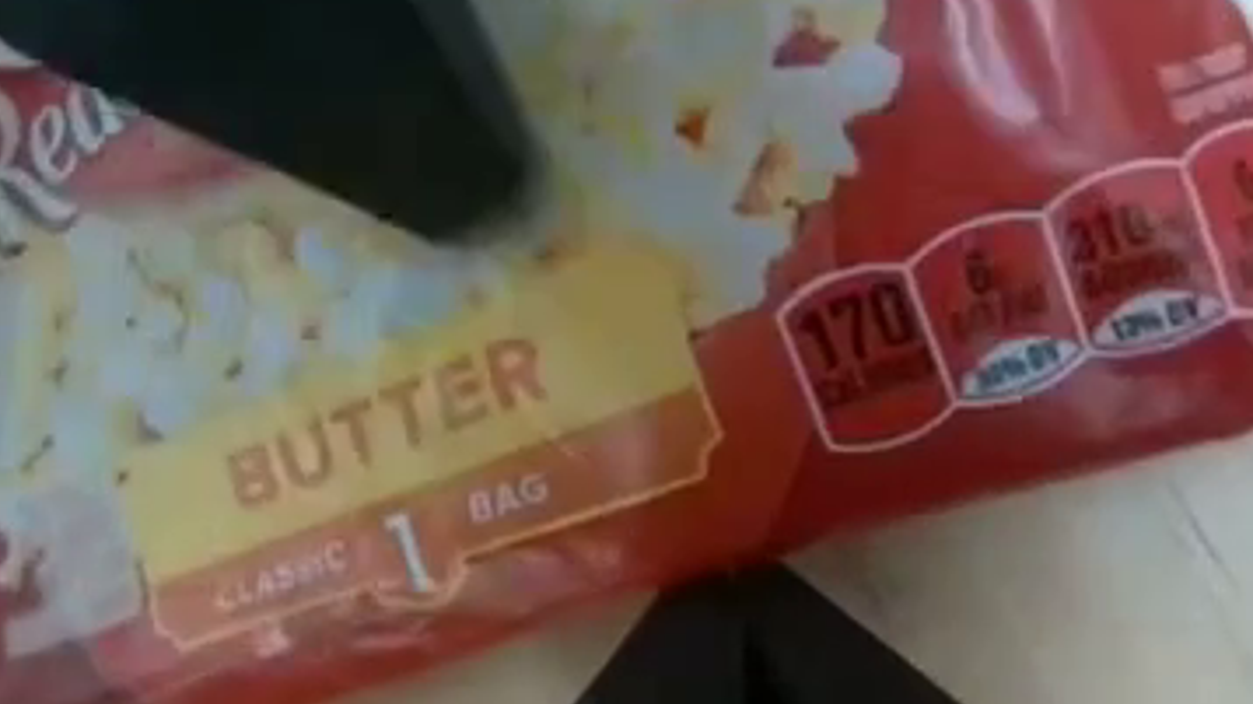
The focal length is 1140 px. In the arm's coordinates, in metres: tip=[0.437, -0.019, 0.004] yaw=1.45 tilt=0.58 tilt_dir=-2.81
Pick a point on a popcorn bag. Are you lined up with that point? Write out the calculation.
Popcorn bag: at (995, 222)
Where the gripper would land: (739, 613)
Gap right in the image ≈ 0.025 m
Gap up in the image ≈ 0.031 m
Image right, in the arm's axes = (cos(yaw), sin(yaw)) = (cos(1.45), sin(1.45)) = (0.121, 0.993)
Image up, in the arm's axes = (-sin(yaw), cos(yaw)) = (-0.993, 0.121)
Move = gap right × image right + gap up × image up = 0.025 × (0.121, 0.993) + 0.031 × (-0.993, 0.121) = (-0.028, 0.029) m
Goal = tip + move = (0.437, -0.019) + (-0.028, 0.029) = (0.409, 0.010) m
Distance to move = √((-0.028)² + 0.029²) = 0.040 m
Lined up (within 0.02 m)? 0.040 ≥ 0.02, so no
